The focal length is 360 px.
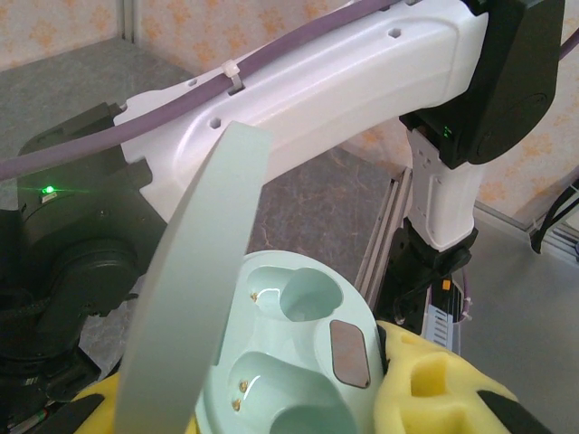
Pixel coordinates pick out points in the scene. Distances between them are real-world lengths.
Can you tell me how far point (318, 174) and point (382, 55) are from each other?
51.9cm

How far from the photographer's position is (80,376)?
25.8 centimetres

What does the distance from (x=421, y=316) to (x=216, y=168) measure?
0.518 meters

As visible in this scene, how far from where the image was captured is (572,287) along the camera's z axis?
0.668 metres

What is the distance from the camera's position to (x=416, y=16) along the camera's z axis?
0.165 m

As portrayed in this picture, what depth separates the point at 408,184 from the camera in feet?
2.441

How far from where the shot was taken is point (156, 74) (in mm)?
756

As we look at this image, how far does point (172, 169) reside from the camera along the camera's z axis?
0.150 m

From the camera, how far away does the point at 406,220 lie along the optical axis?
19.13 inches

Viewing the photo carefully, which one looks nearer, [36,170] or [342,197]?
[36,170]

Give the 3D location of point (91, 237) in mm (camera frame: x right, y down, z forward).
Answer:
(-85, 9, 155)

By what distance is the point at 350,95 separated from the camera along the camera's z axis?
0.549ft

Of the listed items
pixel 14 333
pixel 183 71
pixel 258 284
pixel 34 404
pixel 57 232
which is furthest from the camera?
pixel 183 71

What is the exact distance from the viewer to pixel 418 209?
1.318 feet

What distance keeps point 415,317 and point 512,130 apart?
13.80 inches

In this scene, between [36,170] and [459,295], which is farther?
[459,295]

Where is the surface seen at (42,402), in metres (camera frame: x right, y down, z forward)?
(-0.160, 0.122, 0.233)

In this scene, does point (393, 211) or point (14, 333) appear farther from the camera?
point (393, 211)

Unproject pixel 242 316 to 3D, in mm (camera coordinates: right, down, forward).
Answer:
(-9, 21, 75)

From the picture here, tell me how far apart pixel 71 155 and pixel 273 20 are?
0.678 m

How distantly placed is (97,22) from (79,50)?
0.088 metres

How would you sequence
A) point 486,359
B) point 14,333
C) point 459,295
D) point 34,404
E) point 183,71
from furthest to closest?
point 183,71, point 459,295, point 486,359, point 34,404, point 14,333

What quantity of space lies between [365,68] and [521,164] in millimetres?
685
